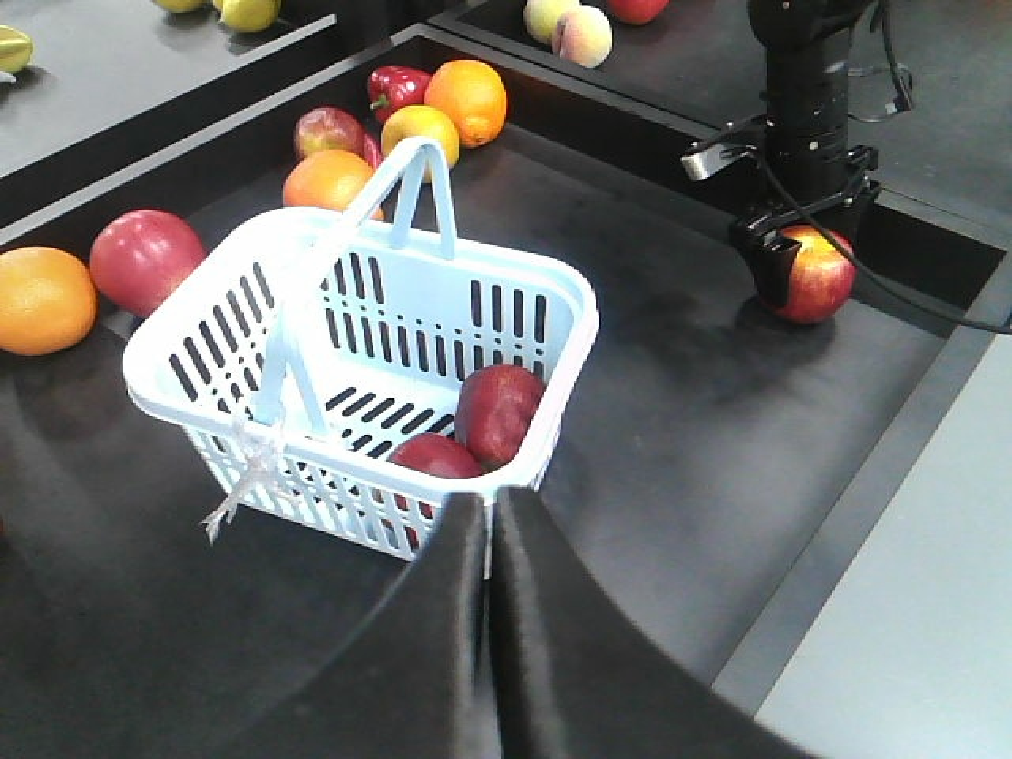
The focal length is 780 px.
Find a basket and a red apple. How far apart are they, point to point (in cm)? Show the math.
Basket: at (321, 340), depth ~ 65.4 cm
Red apple: at (149, 249), depth ~ 67.3 cm
Offset in the image plane ~ 17.1 cm
Depth offset = 67.3 - 65.4 = 1.9 cm
Total distance = sqrt(offset in the image plane**2 + depth offset**2) = sqrt(17.1**2 + 1.9**2) = 17.2 cm
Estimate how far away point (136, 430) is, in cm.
63.6
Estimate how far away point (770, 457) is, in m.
0.59
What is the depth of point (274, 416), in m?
0.43
